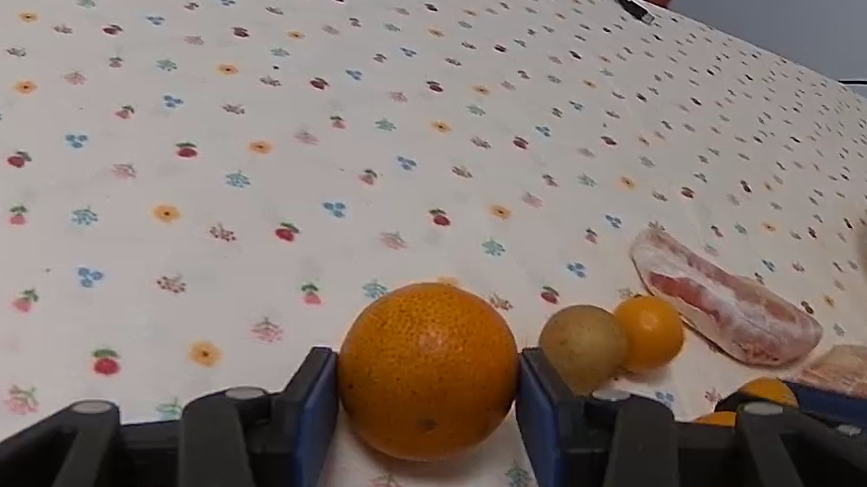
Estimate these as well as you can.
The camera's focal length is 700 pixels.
The big orange at x=429, y=357 measures 3.7 centimeters across.
Of the smaller orange at x=653, y=327 and the big orange at x=429, y=357, the camera is closer to the big orange.
